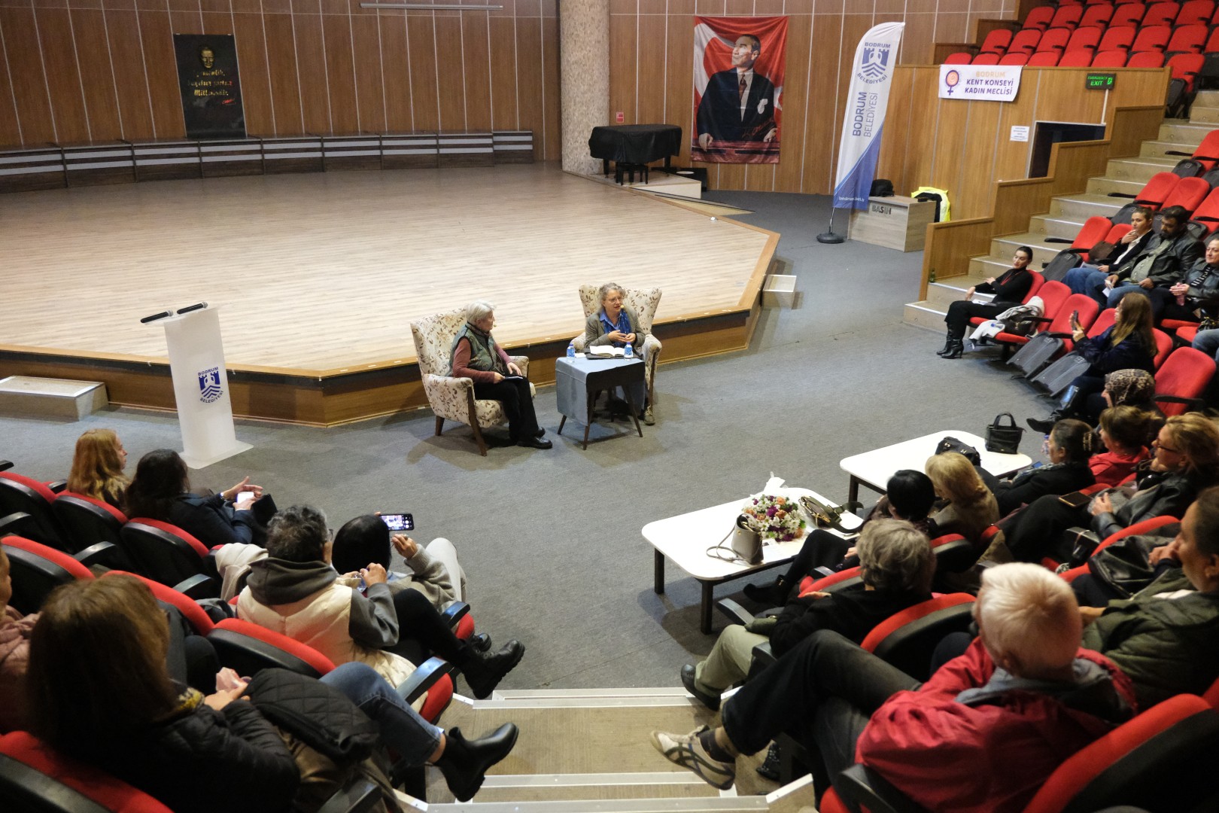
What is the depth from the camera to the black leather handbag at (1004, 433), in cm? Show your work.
Edge pixels: (1006, 412), (1006, 453)
Real span across the view: about 29.1 cm
Span in the image = 453 - 412 = 41 px
Focal length: about 950 px
Depth = focal length * real span / span in the image = 950 * 29.1 / 41 = 674.3 cm
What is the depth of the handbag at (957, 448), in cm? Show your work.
Edge pixels: (937, 444), (980, 457)
Real span across the view: about 31.2 cm
Span in the image = sqrt((980 - 937)^2 + (457 - 444)^2) = 45 px
Depth = focal length * real span / span in the image = 950 * 31.2 / 45 = 658.7 cm
